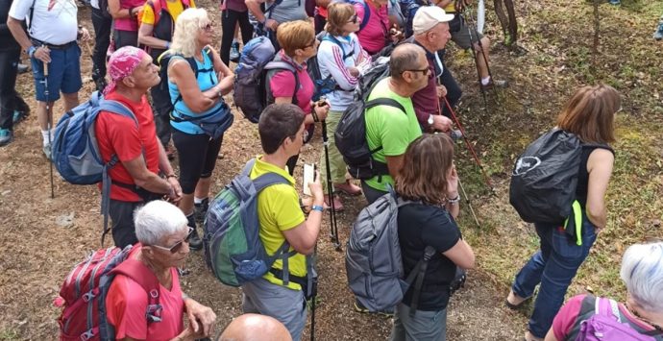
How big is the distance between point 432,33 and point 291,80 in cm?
132

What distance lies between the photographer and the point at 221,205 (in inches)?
137

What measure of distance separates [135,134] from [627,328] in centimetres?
302

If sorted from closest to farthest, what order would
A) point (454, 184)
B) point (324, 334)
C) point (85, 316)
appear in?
point (85, 316)
point (454, 184)
point (324, 334)

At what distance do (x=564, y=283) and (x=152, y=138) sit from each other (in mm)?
3188

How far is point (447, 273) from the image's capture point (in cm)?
360

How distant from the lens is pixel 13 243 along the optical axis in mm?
5602

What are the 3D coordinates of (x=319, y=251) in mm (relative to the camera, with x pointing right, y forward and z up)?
(-114, 5660, -764)

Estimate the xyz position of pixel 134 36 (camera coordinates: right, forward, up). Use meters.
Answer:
(-2.23, 6.75, 1.51)

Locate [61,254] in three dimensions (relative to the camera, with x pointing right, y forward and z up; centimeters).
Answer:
(-248, 550, -77)

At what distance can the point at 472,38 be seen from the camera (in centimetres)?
773

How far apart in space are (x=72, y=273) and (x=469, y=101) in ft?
20.2

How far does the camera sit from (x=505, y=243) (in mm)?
6027

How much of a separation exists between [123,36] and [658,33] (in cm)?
789

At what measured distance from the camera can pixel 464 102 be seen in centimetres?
811

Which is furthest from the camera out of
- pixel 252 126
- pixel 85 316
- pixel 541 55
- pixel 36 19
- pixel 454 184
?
pixel 541 55

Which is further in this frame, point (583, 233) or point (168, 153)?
point (168, 153)

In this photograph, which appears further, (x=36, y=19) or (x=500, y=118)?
(x=500, y=118)

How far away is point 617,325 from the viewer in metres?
2.56

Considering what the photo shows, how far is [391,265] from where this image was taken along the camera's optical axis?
139 inches

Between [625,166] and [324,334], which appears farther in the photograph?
[625,166]

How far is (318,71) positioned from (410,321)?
280 cm

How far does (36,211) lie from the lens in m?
6.04
